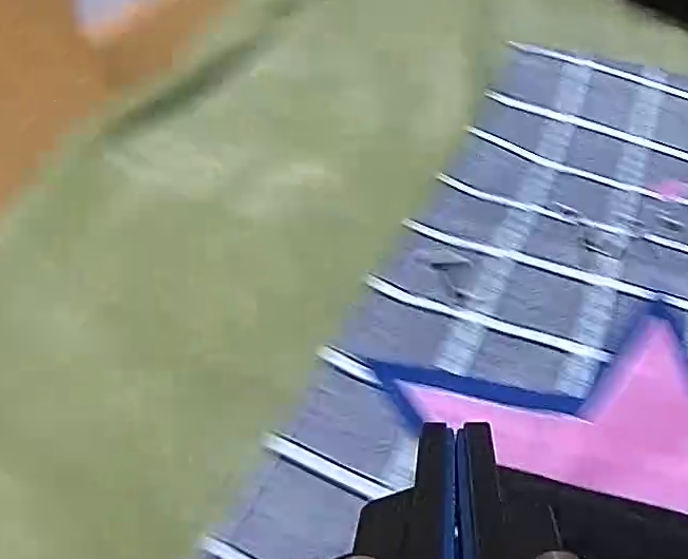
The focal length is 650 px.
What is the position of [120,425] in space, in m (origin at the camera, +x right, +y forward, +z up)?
(-0.076, 0.205, -0.048)

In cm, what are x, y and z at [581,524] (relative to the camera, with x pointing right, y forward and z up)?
(5.8, 14.8, -6.3)

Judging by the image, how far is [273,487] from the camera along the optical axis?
0.615 ft

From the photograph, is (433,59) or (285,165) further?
(433,59)

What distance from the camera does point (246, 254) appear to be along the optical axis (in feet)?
0.875

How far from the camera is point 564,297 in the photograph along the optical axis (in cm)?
24.0

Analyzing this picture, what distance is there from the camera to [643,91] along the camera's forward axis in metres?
0.323

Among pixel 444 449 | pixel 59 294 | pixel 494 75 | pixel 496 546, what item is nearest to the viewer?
pixel 496 546

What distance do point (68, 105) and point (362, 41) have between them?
19.2 cm

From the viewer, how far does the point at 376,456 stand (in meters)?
0.195

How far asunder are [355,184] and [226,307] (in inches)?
3.56

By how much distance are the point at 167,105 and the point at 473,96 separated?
0.170 m

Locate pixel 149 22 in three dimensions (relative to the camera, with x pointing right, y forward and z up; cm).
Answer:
(-11.8, 34.9, 14.8)

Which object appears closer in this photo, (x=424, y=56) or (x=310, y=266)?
(x=310, y=266)

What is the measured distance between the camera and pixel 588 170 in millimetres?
302

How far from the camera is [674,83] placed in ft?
1.064

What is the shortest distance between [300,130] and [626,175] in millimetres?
168

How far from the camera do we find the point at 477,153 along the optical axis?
1.018ft

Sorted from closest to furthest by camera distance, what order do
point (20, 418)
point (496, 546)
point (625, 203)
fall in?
point (496, 546) < point (20, 418) < point (625, 203)

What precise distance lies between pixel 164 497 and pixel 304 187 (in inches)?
6.36

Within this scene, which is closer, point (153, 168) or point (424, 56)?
point (153, 168)

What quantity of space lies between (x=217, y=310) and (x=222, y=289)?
0.45 inches

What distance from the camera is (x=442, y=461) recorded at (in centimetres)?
10.0
